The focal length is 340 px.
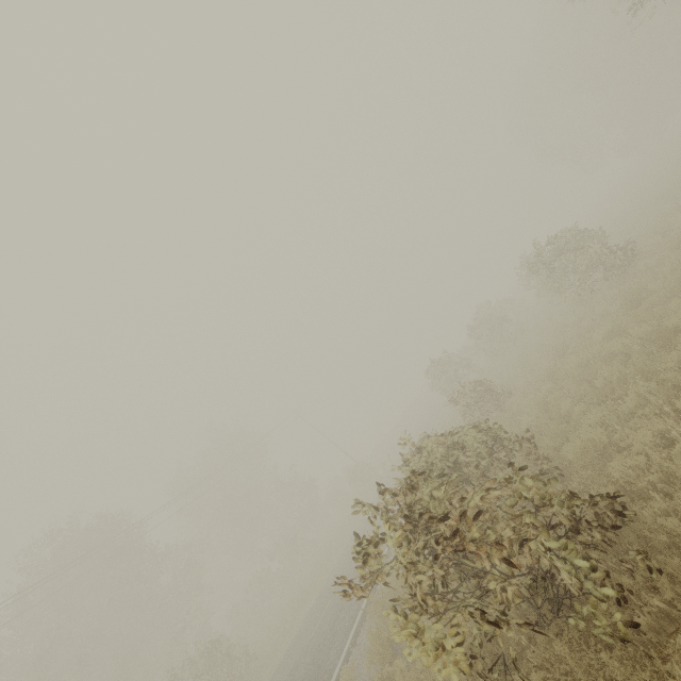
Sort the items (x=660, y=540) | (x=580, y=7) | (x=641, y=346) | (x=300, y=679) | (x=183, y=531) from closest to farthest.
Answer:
(x=660, y=540)
(x=641, y=346)
(x=300, y=679)
(x=580, y=7)
(x=183, y=531)

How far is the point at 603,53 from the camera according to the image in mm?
29266

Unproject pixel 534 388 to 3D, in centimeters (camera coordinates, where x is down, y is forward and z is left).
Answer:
(183, 1288, -734)

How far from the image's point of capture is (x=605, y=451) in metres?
6.57

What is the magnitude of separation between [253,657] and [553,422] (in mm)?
19578

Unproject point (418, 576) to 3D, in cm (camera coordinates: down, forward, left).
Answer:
(294, 425, -98)

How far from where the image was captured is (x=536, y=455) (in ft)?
25.1

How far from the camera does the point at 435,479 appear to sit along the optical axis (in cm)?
568

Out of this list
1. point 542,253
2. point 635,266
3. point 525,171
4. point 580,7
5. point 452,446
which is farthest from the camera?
point 525,171

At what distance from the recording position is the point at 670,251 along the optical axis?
406 inches

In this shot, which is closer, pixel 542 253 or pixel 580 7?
pixel 542 253

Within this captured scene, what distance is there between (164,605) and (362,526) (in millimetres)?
16399

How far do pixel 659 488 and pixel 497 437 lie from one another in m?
2.93

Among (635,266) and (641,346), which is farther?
(635,266)

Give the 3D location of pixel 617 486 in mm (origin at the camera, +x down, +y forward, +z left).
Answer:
(2355, 5480, -4461)

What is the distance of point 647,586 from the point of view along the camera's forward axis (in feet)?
13.2

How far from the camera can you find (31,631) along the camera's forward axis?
74.8ft

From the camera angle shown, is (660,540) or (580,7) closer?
(660,540)

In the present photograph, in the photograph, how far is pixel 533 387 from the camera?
41.5 feet

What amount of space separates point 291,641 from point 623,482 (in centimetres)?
1688

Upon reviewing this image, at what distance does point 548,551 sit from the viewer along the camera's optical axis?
3.82 metres
